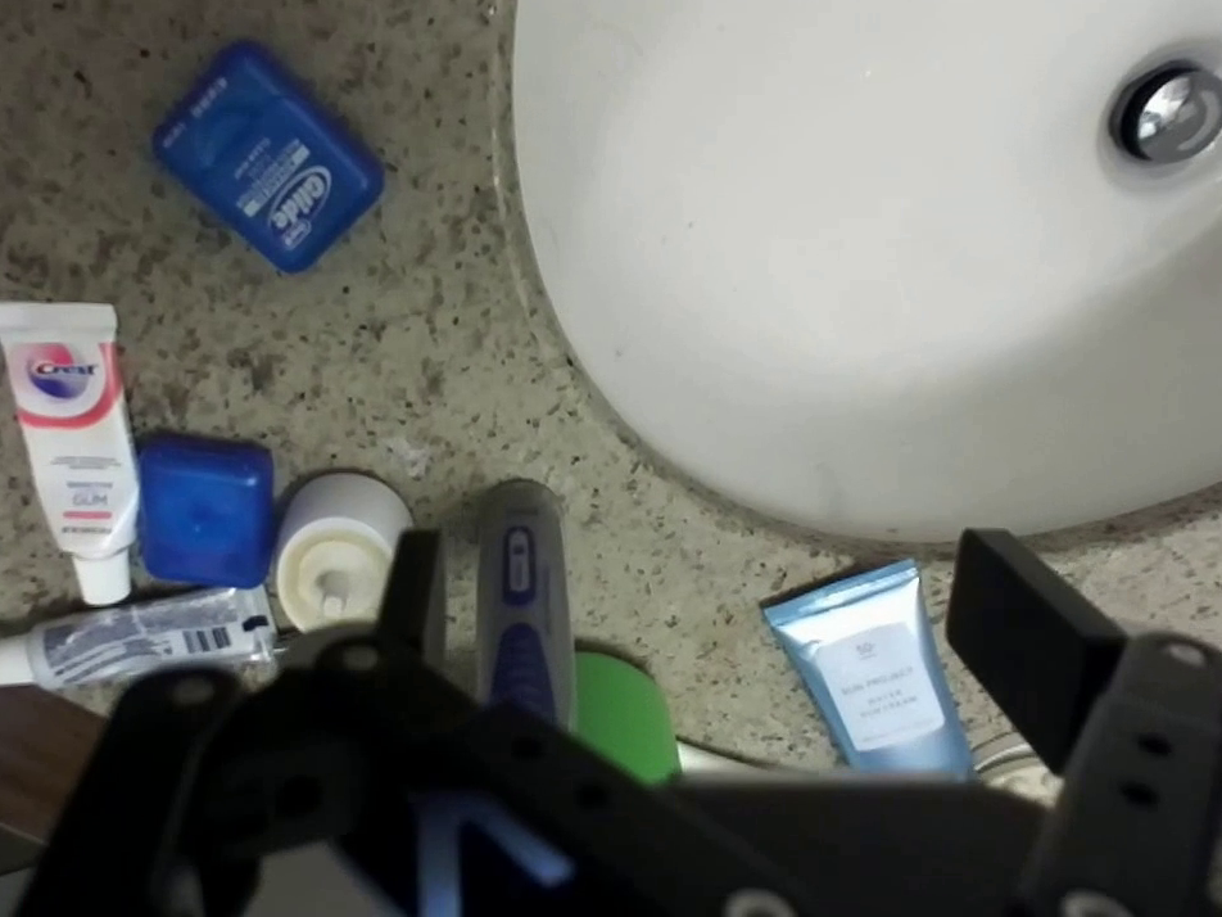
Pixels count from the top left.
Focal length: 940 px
**Question:** The Crest tube — how wide is it in reality? (in inches) Tell me briefly.
**Answer:** Looks like 1.4 inches.

**Question:** Camera-wise, the Crest tube or the blue floss box, which is closer? Answer in a sentence.
**Answer:** The nearer one is the blue floss box.

**Question:** What's your best estimate of how long the Crest tube is? (in inches) Tell me briefly.
**Answer:** Looks like 4.0 inches.

